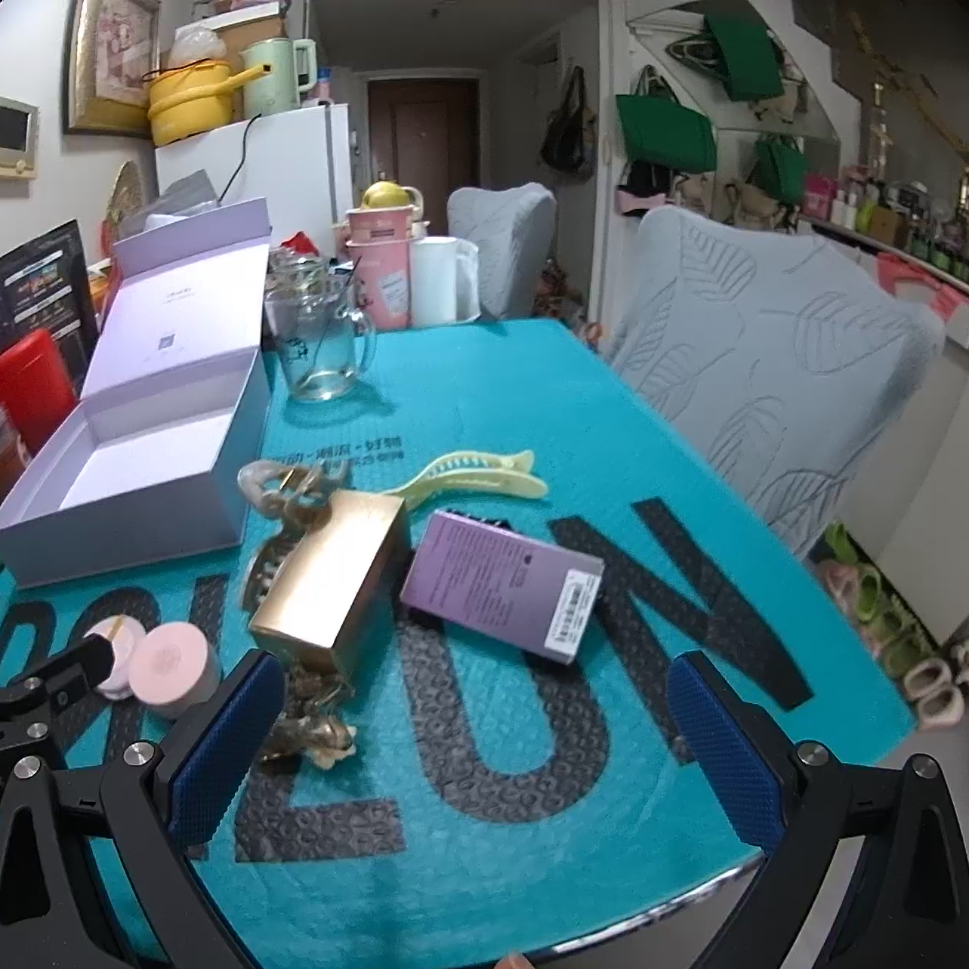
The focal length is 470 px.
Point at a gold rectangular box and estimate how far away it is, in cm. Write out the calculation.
Location: (349, 560)
Opposite edges: (290, 554), (389, 600)
Size in the image = √((389 - 290)² + (600 - 554)²) = 109 px
Physical size ≈ 5.4 cm
Distance from the camera = focal length × physical size / size in the image = 470 × 5.4 / 109 = 23.3 cm
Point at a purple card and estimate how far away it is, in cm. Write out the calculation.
Location: (513, 587)
Opposite edges: (416, 553), (589, 614)
Size in the image = √((589 - 416)² + (614 - 553)²) = 183 px
Physical size ≈ 8.9 cm
Distance from the camera = focal length × physical size / size in the image = 470 × 8.9 / 183 = 22.9 cm
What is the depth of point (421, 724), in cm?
18.8
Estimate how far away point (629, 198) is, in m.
1.514
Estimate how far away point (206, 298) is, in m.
0.417
